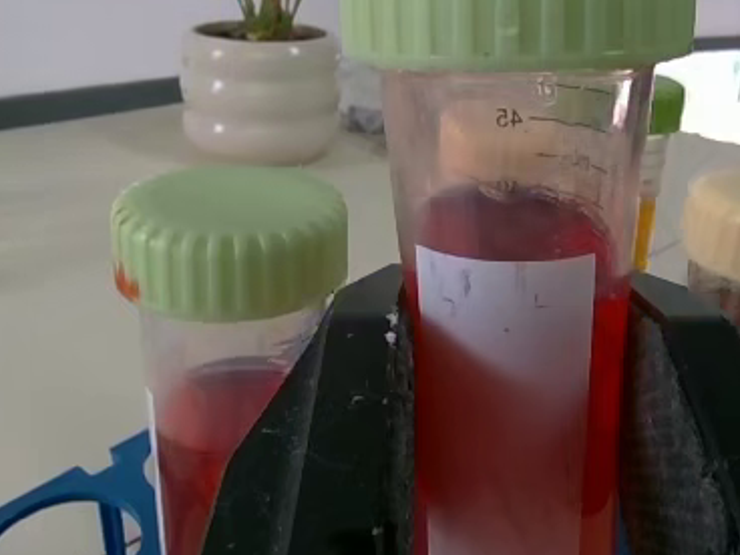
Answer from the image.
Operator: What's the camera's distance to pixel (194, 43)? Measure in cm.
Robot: 48.3cm
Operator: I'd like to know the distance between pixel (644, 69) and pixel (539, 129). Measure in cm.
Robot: 1.1cm
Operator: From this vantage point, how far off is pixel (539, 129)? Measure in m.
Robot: 0.070m
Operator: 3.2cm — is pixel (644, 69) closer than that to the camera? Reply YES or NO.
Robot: NO
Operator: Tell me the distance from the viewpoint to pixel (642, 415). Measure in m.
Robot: 0.078m
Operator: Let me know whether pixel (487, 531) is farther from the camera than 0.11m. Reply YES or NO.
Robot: NO
